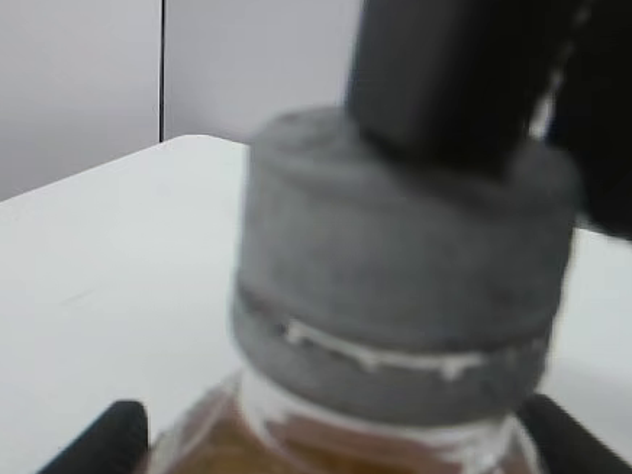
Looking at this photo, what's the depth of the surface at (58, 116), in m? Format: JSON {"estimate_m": 0.676}
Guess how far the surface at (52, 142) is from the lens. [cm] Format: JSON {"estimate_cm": 67.9}
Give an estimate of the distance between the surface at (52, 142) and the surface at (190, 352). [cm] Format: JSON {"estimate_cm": 37.8}
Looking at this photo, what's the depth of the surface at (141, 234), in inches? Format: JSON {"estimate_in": 20.2}
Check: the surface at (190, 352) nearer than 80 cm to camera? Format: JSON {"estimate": true}
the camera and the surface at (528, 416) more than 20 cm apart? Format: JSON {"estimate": false}
